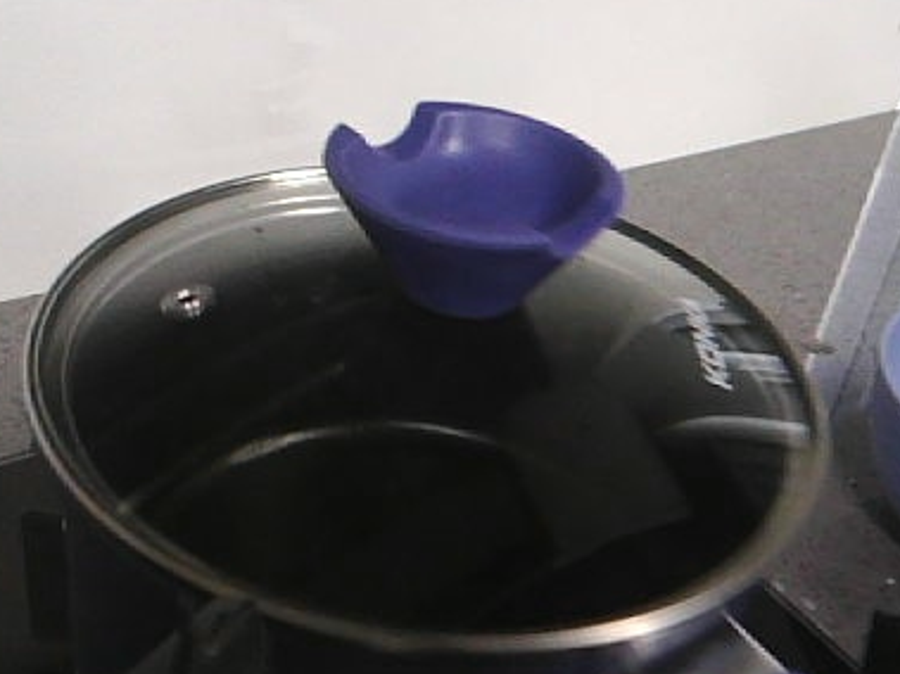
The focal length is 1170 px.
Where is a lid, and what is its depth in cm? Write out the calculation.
Location: (188, 359)
Endpoints: (31, 350), (812, 489)
Apparent size = sqrt((812 - 31)^2 + (489 - 350)^2) = 793 px
Actual size ≈ 16.1 cm
Depth = focal length * actual size / apparent size = 1170 * 16.1 / 793 = 23.8 cm
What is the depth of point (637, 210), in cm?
64.2
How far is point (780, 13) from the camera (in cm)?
69.5
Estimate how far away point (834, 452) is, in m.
0.500
